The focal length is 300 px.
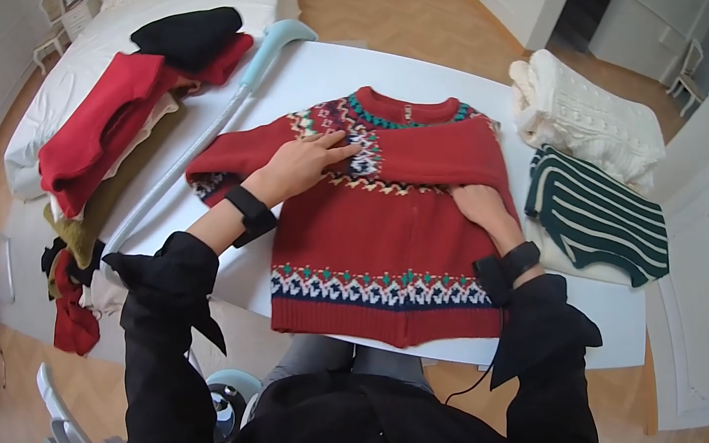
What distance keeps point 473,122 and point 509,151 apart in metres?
0.108

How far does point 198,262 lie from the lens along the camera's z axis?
304mm

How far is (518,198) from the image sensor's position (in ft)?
1.517

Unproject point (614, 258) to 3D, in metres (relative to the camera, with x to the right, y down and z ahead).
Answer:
(0.437, 0.074, 0.371)

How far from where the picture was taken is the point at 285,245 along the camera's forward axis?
1.314ft

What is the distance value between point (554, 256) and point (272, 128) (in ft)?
1.645

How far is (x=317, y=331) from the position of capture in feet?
1.172

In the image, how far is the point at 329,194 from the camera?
44.2 cm

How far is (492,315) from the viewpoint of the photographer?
0.370 m

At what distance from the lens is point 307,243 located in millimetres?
402

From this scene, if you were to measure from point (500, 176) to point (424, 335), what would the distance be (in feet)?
0.875

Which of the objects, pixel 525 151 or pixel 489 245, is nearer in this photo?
pixel 489 245

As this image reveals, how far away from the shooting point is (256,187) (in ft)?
1.136

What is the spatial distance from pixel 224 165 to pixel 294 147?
116 millimetres

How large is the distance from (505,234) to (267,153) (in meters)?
0.362

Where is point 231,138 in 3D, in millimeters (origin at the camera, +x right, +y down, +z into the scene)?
(-208, -136, 469)

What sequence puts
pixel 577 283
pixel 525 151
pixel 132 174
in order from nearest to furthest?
pixel 577 283 < pixel 132 174 < pixel 525 151

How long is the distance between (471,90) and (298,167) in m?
0.419

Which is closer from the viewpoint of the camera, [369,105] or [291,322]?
[291,322]

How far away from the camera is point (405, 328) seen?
14.14 inches

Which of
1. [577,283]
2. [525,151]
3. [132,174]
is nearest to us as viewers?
[577,283]

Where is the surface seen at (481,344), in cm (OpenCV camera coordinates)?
(16.8, 16.8, 35.9)

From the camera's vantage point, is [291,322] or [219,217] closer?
[219,217]
